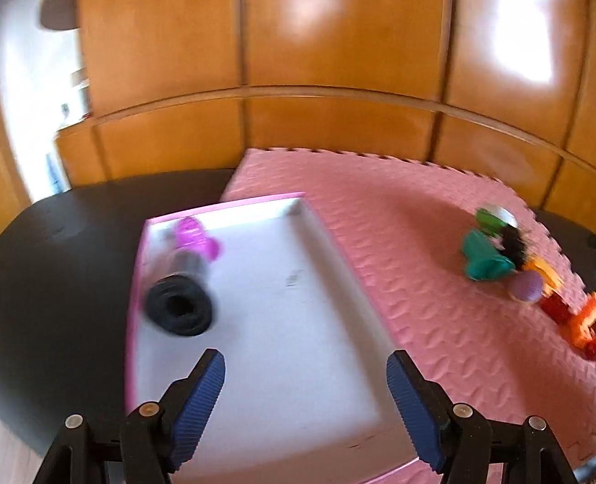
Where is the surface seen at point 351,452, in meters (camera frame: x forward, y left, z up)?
(0.143, -0.035, -0.137)

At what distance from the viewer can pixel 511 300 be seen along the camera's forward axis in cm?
25.6

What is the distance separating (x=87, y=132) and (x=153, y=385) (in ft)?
2.205

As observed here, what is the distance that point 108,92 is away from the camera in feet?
1.513

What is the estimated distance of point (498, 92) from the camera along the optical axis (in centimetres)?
41.4

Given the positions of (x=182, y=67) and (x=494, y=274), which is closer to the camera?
(x=494, y=274)

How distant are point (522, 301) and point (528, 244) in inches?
2.89

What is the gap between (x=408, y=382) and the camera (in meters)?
0.081

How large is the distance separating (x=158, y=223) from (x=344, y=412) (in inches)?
10.75

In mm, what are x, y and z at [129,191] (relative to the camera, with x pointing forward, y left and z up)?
(517, 360, 119)

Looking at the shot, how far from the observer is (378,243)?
322mm

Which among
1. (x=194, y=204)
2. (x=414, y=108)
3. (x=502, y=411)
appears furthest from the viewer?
(x=414, y=108)

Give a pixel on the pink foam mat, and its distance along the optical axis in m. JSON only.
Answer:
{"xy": [406, 252], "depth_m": 0.311}

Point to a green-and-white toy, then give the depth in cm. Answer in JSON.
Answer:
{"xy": [496, 219], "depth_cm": 31.2}

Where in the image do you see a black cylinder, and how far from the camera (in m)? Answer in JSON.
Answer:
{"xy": [180, 301], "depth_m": 0.197}

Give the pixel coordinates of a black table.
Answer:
[47,252]

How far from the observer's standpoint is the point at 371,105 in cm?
48.6

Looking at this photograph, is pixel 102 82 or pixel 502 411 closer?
pixel 502 411

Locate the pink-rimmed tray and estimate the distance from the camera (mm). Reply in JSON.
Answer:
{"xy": [343, 275], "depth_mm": 256}

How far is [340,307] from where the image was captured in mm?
241

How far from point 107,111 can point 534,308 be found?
2.829 feet

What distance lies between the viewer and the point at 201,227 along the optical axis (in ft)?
0.891
